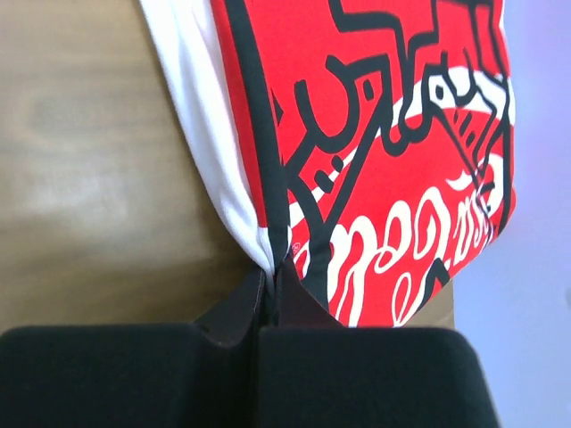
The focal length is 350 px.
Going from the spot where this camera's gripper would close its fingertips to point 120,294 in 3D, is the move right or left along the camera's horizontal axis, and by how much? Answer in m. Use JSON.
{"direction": "left", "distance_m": 0.050}

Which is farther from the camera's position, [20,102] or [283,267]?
[283,267]

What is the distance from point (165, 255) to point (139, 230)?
1.3 cm

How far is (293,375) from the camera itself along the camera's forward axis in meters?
0.031

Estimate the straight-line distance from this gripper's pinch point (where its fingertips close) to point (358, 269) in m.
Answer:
0.041

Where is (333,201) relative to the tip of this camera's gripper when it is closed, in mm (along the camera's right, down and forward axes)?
(25, -26, 1)

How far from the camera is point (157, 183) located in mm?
124

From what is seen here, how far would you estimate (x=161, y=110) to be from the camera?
123 mm

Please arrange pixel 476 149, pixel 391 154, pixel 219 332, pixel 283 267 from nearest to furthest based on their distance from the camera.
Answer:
pixel 219 332, pixel 283 267, pixel 391 154, pixel 476 149

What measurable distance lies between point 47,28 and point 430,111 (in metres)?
0.177

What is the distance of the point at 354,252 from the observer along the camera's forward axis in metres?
0.159

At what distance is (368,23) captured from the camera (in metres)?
0.159

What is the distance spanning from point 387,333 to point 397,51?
17.5 centimetres

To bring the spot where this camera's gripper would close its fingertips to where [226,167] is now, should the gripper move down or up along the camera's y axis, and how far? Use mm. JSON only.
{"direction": "up", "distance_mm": 36}

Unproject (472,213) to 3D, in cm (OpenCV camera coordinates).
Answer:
(12.0, -0.2, 22.7)

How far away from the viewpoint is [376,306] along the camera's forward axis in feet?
0.562

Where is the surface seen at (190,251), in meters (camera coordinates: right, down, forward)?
(-0.037, 0.013, 0.134)

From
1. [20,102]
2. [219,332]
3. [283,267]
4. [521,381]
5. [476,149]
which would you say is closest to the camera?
[219,332]

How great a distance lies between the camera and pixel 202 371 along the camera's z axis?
0.142 feet

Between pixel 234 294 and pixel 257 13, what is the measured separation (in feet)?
0.320

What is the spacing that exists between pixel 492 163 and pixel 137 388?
27.6 centimetres

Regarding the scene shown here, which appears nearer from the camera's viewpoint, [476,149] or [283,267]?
[283,267]

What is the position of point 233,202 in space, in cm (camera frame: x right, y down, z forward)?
(-1.9, -0.5, 12.4)

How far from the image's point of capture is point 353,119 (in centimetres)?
15.6

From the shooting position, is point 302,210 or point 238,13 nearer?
point 238,13

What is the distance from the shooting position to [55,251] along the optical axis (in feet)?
0.342

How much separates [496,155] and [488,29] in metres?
0.088
